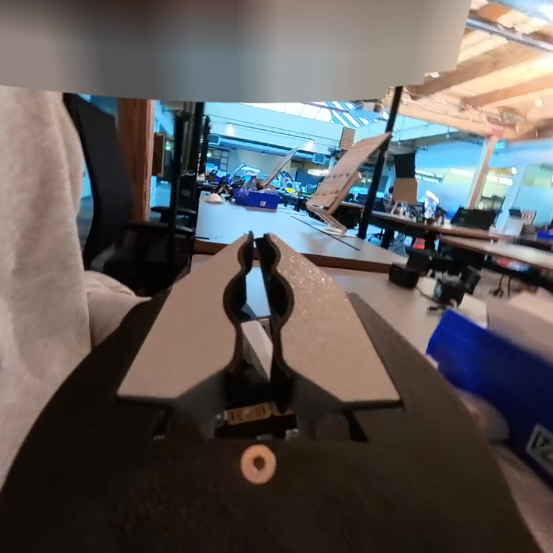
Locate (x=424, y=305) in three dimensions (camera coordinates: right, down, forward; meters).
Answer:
(0.331, 0.063, 0.695)

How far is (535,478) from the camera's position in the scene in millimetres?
282

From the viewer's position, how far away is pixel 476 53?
4.356 meters

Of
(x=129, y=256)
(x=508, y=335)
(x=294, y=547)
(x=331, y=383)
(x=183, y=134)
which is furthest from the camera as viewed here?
(x=129, y=256)

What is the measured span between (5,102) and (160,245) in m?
0.909

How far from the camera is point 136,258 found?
38.68 inches

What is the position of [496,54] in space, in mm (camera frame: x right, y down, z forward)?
(3193, -3267, 4330)

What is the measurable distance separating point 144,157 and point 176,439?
1.960 meters

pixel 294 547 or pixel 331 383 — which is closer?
pixel 294 547

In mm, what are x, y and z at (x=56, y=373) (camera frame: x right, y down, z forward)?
(-162, 70, 210)

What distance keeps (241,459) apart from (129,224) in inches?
40.57

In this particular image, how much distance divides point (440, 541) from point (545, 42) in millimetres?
5302

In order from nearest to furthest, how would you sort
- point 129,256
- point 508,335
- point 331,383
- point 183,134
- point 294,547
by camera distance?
point 294,547 → point 331,383 → point 508,335 → point 183,134 → point 129,256

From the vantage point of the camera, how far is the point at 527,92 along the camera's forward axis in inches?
192.95

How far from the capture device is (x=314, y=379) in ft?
0.229

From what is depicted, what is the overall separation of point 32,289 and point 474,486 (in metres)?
0.242

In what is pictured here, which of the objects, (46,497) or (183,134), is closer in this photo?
(46,497)

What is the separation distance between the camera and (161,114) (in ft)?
11.170

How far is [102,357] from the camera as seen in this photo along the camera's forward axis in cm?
7.2

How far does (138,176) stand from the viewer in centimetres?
171.8

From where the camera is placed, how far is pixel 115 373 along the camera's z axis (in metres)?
0.068

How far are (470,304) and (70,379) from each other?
2.921ft

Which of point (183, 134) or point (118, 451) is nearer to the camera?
point (118, 451)
